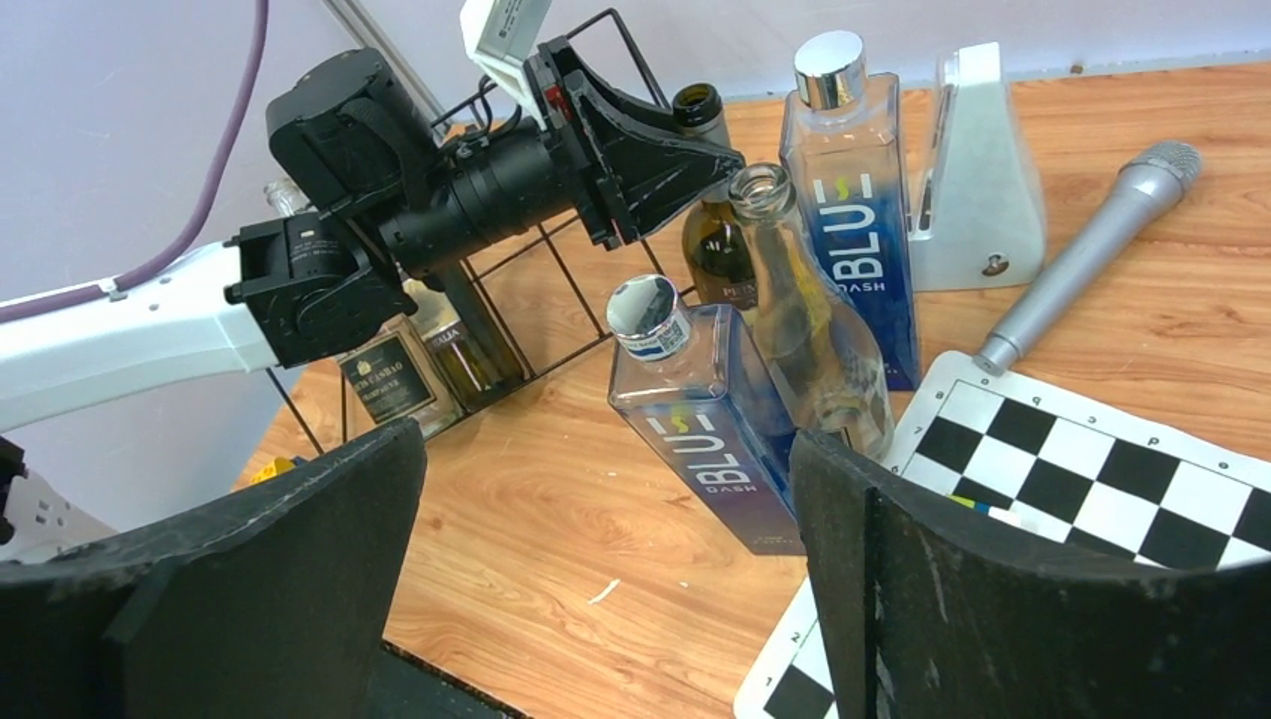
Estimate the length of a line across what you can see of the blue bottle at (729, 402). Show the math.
Actual size ≈ 7.3 cm
Endpoints: (667, 462), (764, 369)
Size in the image = √((764 − 667)² + (462 − 369)²) = 134 px
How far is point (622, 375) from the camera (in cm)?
30.4
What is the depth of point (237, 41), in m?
0.805
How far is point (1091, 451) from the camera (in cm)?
45.4
